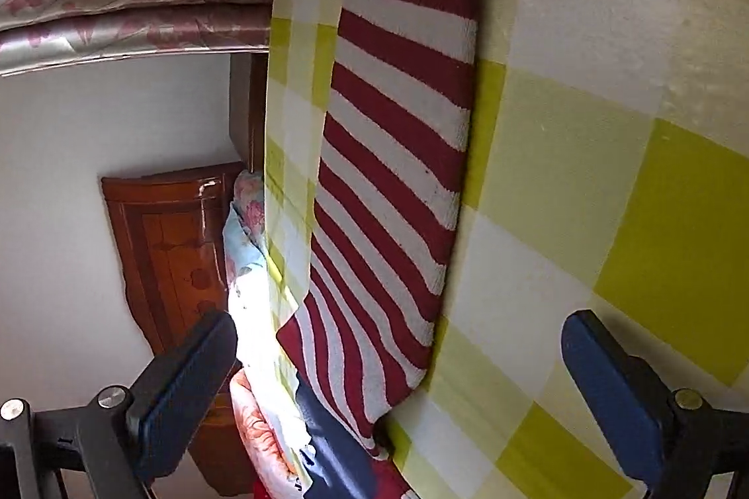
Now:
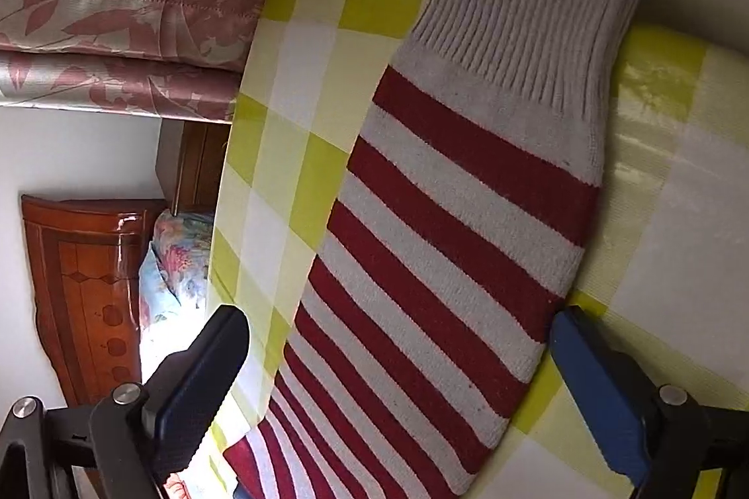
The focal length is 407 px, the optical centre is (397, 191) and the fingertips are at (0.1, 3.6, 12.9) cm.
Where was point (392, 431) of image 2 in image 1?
[388, 249]
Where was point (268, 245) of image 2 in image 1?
[300, 128]
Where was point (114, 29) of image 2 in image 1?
out of view
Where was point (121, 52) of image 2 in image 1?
[168, 1]
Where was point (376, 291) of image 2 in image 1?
[364, 120]
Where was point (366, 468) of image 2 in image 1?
[375, 300]
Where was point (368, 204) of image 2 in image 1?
[352, 54]
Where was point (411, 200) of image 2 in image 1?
[376, 37]
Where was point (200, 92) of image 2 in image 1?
[239, 24]
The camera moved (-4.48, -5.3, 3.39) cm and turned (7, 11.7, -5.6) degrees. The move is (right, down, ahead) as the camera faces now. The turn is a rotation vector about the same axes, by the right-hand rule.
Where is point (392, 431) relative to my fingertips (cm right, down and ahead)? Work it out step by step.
In image 1: (388, 249)
Lens distortion: too large to triangulate
Depth by eye ~ 14.7 cm
Right of the camera ~ -0.2 cm
Down from the camera ~ 9.9 cm
Offset = (right, down, depth) - fingertips = (-0.2, 9.9, 14.7) - (0.1, 3.6, 12.9) = (-0.3, 6.3, 1.8) cm
Is that point where the fingertips would close? no
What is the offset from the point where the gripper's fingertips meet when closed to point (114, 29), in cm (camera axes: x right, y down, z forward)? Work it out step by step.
In image 1: out of view, so can't triangulate
Depth by eye ~ 19.5 cm
Right of the camera ~ -17.8 cm
Down from the camera ~ -10.2 cm
Offset = (right, down, depth) - fingertips = (-17.8, -10.2, 19.5) - (0.1, 3.6, 12.9) = (-17.9, -13.8, 6.6) cm
Is that point where the fingertips would close? no
